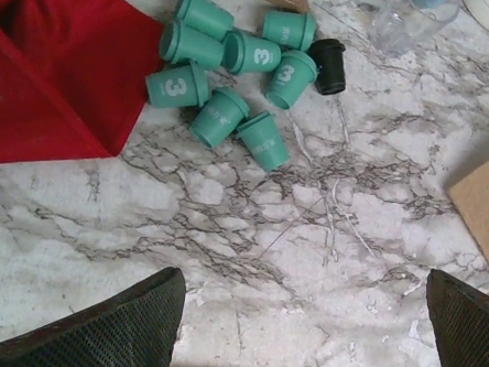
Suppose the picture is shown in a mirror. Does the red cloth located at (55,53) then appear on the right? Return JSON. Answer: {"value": "yes"}
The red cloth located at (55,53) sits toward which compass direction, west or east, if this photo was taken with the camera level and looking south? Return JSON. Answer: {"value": "east"}
